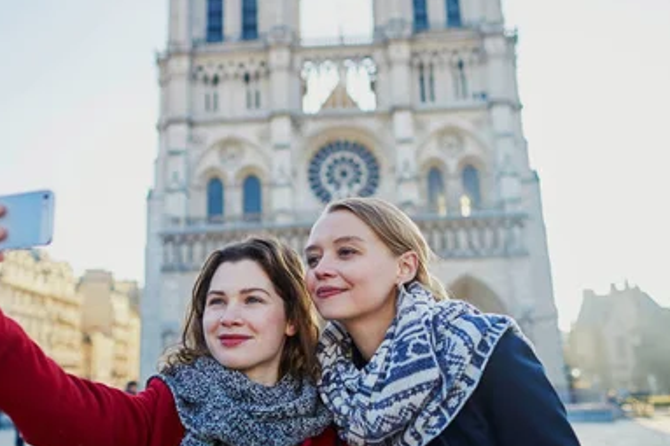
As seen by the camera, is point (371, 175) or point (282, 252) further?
point (371, 175)

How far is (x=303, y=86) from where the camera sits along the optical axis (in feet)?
97.6

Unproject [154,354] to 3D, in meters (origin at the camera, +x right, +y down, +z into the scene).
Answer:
(-7.04, 5.12, 25.03)

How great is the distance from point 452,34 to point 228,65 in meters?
9.93

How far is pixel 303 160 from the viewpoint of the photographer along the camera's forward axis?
92.1 feet

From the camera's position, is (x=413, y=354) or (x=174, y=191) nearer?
(x=413, y=354)

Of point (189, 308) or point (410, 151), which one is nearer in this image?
point (189, 308)

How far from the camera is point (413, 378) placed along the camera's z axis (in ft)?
5.45

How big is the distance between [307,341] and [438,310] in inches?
18.2

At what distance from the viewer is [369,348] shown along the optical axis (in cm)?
205

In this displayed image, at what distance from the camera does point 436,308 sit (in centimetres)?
184

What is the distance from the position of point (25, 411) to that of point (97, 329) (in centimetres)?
5736

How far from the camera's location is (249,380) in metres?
1.84

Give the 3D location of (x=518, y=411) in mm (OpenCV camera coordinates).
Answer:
(443, 457, 1605)

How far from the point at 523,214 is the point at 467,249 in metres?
2.60

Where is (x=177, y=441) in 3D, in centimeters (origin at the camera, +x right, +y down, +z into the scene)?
(-44, 61, 180)

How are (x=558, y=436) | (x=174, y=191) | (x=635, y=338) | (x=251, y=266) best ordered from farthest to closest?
(x=635, y=338) > (x=174, y=191) > (x=251, y=266) > (x=558, y=436)

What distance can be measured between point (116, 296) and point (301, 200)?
36540 millimetres

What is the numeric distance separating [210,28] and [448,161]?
12.6 meters

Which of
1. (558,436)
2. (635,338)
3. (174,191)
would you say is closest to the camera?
(558,436)

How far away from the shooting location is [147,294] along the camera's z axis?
2594 cm

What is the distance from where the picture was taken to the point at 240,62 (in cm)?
2863

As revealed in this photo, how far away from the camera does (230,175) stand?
2764 cm
